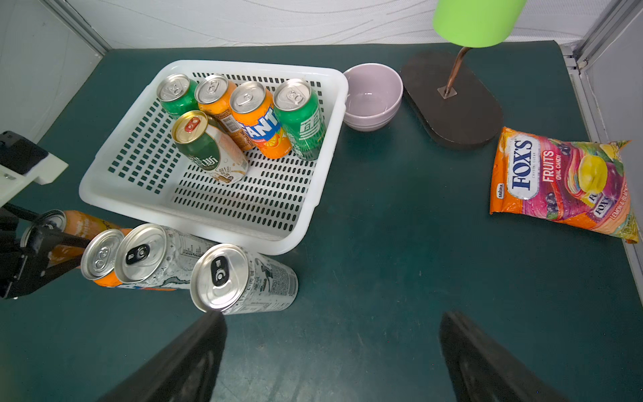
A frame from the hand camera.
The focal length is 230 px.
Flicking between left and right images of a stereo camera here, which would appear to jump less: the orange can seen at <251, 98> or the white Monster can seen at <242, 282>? the orange can
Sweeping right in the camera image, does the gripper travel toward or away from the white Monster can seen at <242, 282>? away from
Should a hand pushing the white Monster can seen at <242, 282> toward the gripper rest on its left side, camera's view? yes
